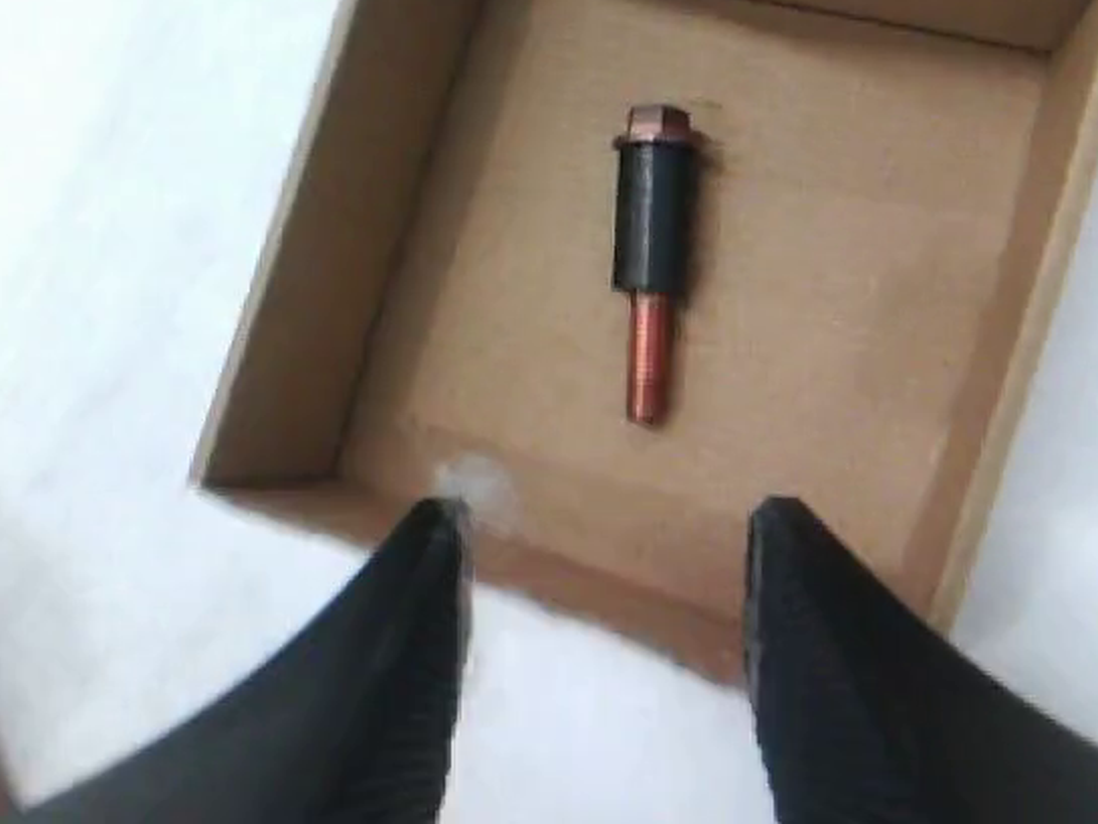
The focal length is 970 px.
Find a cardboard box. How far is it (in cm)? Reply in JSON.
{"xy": [899, 89], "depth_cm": 22.6}
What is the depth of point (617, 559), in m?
0.23
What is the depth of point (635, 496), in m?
0.23
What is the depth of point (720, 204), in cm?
23.4
